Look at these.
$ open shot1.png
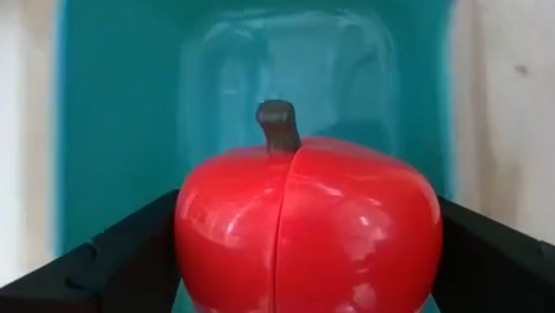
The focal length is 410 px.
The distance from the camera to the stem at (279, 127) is 3.2 inches.
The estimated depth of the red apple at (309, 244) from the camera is 2.7 inches.
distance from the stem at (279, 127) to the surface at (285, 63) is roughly 2.9 inches
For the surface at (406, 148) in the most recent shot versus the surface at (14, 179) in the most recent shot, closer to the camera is the surface at (406, 148) in the most recent shot.
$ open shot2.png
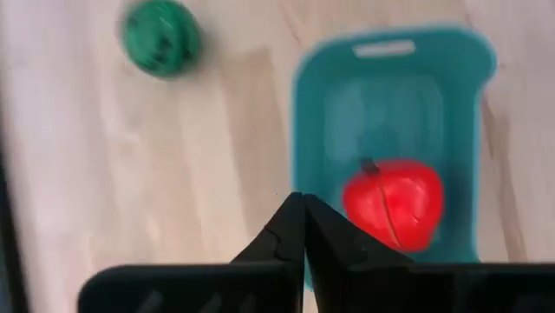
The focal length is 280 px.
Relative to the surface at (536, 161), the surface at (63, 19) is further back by 4.7 inches.
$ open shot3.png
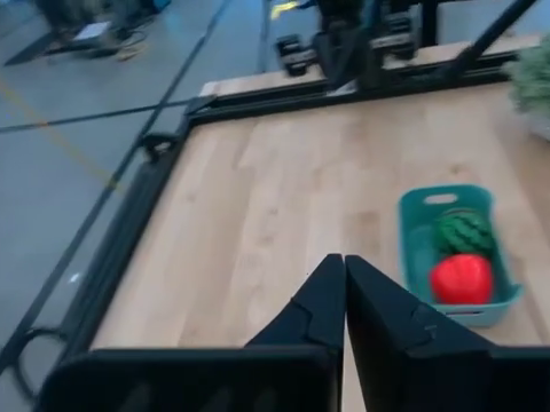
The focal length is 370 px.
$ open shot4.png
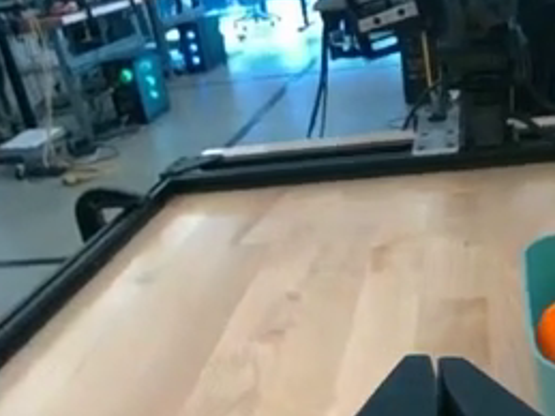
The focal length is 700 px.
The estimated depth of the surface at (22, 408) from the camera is 18.1 inches.
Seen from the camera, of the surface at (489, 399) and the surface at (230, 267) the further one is the surface at (230, 267).
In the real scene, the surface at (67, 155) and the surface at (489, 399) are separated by 183.6 inches, point to point.
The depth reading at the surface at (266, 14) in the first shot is 5.8 inches.
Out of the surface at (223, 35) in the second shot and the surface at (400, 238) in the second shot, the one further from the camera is the surface at (223, 35) in the second shot.
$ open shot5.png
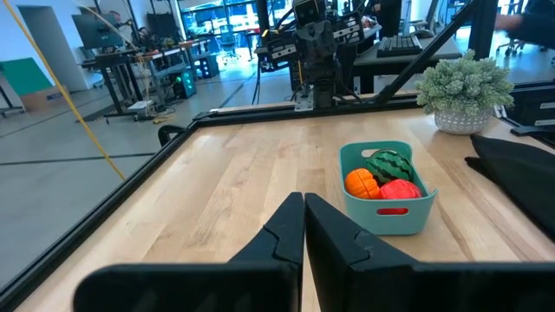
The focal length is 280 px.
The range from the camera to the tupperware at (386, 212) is 12.6 inches.
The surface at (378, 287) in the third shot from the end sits 3.2 inches from the camera.
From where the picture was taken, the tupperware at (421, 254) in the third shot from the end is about 16.5 inches away.
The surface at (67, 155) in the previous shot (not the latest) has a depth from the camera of 179.1 inches.
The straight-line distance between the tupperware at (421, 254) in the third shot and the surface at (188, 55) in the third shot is 136.2 inches.
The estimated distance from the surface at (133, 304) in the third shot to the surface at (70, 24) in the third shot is 189.6 inches.
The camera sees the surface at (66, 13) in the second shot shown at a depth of 11.7 inches.
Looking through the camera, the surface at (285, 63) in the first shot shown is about 5.8 inches away.
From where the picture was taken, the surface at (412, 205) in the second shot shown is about 6.0 inches away.
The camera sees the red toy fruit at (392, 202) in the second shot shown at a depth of 6.2 inches.
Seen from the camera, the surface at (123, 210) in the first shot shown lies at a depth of 4.8 inches.
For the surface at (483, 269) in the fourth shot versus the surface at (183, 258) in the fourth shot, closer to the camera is the surface at (483, 269) in the fourth shot.
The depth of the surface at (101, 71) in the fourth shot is 196.7 inches.
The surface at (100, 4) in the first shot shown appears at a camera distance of 4.3 inches.
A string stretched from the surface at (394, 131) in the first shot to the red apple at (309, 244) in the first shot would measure 3.3 inches.
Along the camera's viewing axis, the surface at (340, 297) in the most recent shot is 2.6 inches out.
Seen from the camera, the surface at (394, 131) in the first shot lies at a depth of 5.6 inches.
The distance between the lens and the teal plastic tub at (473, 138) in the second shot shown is 6.2 inches.
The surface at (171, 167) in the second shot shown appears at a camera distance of 10.4 inches.
